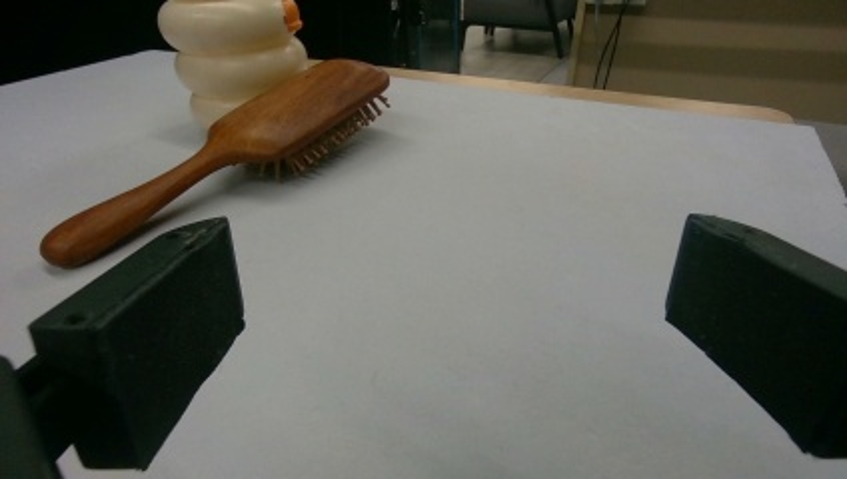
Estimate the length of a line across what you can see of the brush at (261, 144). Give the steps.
Physical size ≈ 23.1 cm
Edges: (48, 262), (386, 76)
Size in the image = √((386 − 48)² + (262 − 76)²) = 386 px
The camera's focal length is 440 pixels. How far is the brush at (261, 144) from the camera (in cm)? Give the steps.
Depth = focal length × physical size ÷ size in the image = 440 × 23.1 ÷ 386 = 26.3 cm
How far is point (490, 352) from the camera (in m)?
0.17
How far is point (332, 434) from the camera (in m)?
0.15
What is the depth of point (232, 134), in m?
0.28
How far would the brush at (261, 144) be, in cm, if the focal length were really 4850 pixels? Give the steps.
Depth = focal length × physical size ÷ size in the image = 4850 × 23.1 ÷ 386 = 290.2 cm
